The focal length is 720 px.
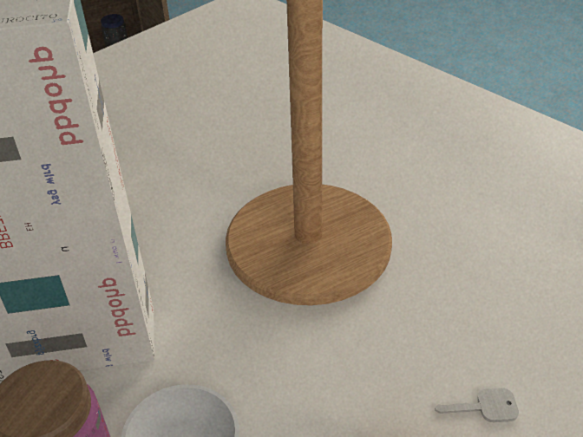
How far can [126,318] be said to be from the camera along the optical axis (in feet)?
1.767

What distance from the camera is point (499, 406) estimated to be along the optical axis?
0.533 metres

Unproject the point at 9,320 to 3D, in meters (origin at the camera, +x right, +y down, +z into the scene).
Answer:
(-0.205, 0.074, 0.520)

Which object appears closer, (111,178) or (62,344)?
(111,178)

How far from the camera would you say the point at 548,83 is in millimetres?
2589

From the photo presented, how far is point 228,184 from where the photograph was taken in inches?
29.12

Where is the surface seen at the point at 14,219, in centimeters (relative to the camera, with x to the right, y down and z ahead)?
(-17.8, 0.1, 46.0)

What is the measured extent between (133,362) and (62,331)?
6.6 cm

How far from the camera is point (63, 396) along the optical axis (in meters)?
0.415

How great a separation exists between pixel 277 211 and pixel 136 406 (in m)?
0.230

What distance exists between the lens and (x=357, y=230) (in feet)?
2.175

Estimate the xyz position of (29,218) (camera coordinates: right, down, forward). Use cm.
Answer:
(-16.9, 0.0, 46.1)

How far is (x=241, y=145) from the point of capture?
0.789 m

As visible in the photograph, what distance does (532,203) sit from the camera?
0.705m

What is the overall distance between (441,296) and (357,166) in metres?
0.191

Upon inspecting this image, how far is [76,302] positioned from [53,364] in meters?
0.092

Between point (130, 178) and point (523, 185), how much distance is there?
40.2 centimetres

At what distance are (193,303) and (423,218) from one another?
235 mm

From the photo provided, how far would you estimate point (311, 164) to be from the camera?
0.591 m
